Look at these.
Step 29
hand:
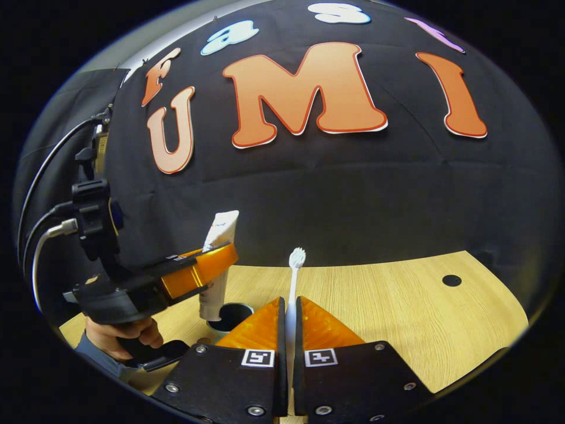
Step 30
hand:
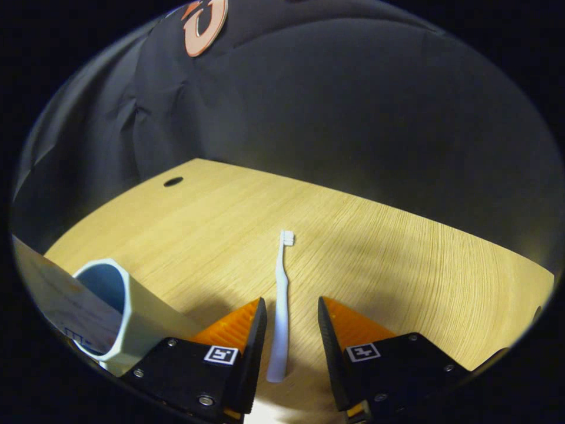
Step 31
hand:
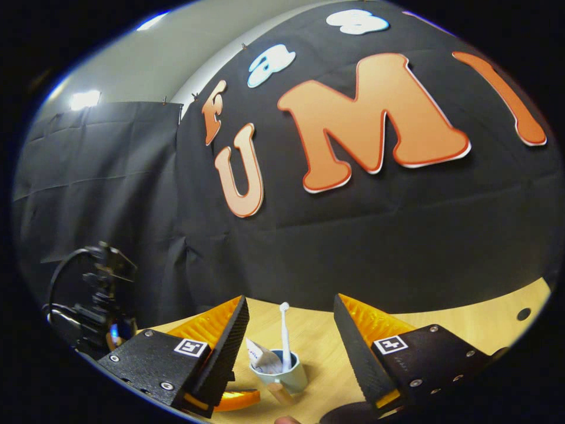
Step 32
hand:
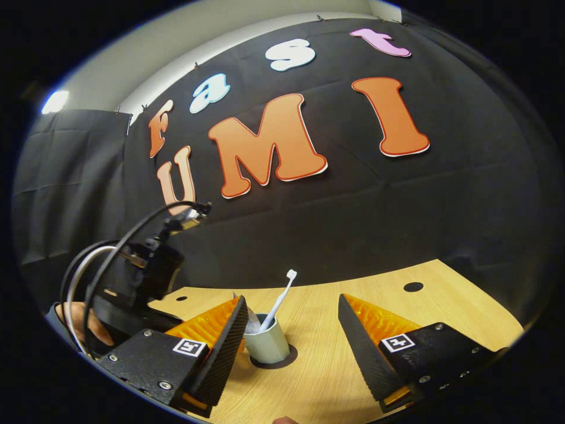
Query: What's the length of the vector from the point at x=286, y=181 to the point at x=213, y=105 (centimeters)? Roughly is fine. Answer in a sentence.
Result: I'd say 47 cm.
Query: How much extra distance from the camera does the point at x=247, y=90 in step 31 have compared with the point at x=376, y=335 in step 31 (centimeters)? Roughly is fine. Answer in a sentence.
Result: I'd say 44 cm.
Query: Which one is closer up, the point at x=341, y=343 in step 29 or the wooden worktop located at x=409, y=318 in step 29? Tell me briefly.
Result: The point at x=341, y=343 in step 29, it seems.
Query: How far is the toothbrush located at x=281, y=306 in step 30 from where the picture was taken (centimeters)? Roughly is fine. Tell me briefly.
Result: 17 cm.
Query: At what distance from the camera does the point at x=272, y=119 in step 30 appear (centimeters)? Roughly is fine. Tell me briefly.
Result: Roughly 30 cm.
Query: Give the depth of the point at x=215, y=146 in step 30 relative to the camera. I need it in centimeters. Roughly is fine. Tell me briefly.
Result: About 37 cm.
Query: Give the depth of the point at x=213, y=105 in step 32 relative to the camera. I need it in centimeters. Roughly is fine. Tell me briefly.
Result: Roughly 58 cm.
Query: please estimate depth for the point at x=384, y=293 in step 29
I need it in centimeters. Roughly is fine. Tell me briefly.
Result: Roughly 32 cm.
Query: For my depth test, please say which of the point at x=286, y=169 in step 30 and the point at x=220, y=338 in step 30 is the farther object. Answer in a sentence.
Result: The point at x=286, y=169 in step 30 is more distant.
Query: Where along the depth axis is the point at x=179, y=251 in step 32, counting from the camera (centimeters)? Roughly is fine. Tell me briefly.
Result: Depth: 65 cm.
